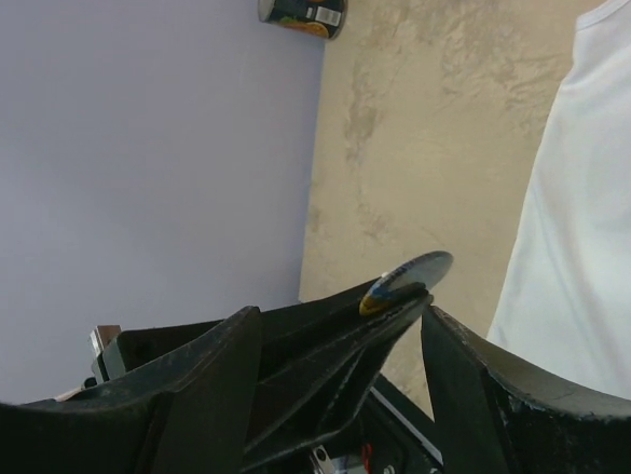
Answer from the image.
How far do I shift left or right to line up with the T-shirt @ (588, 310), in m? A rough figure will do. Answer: right 0.17 meters
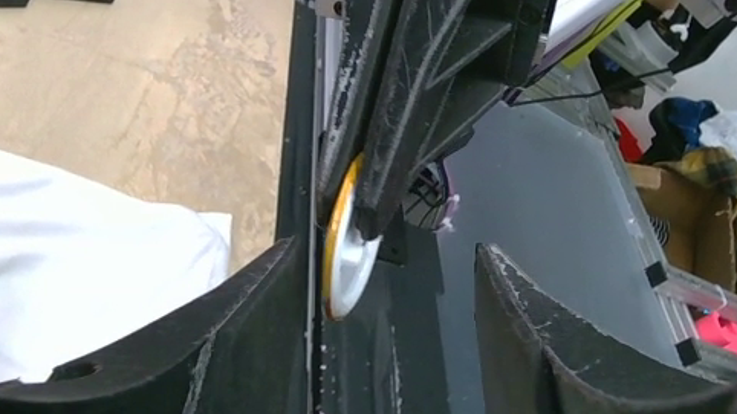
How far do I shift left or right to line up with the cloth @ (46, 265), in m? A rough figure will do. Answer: left 0.20 meters
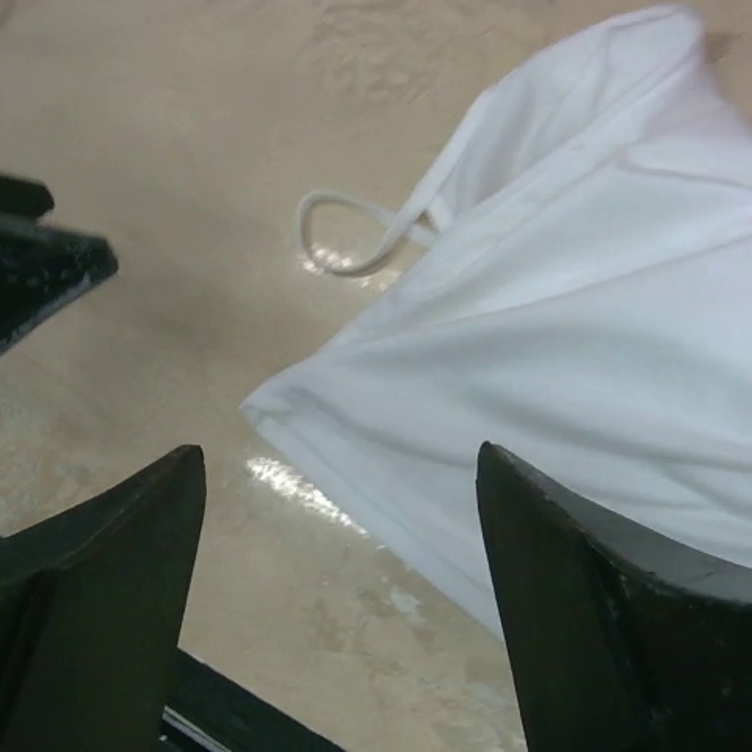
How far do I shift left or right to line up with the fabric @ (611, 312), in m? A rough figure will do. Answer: right 0.09 meters
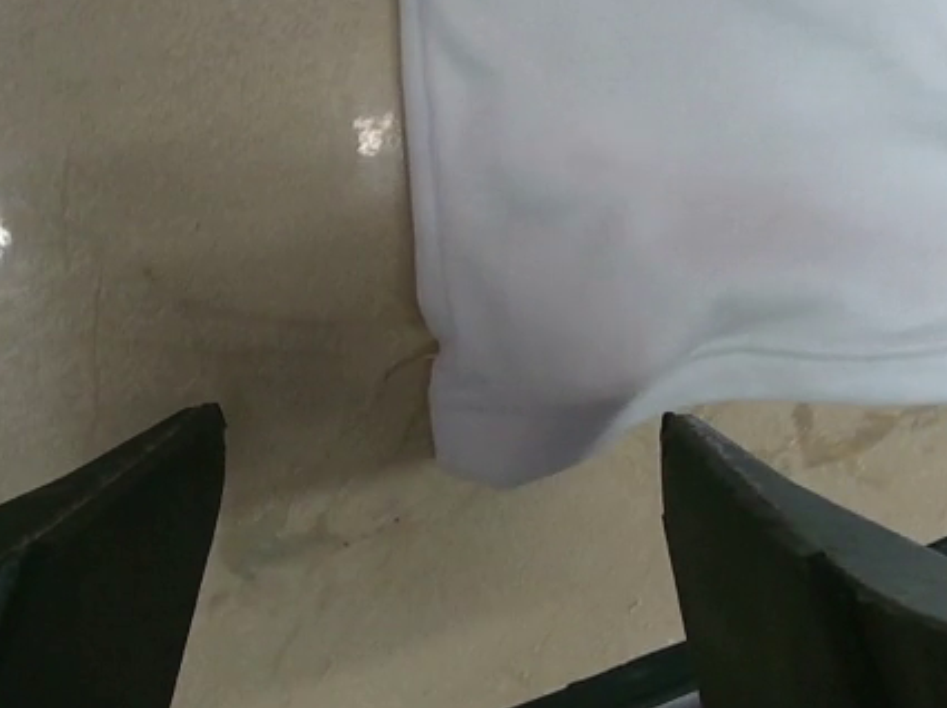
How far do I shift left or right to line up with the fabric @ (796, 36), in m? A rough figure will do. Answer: right 0.06 meters
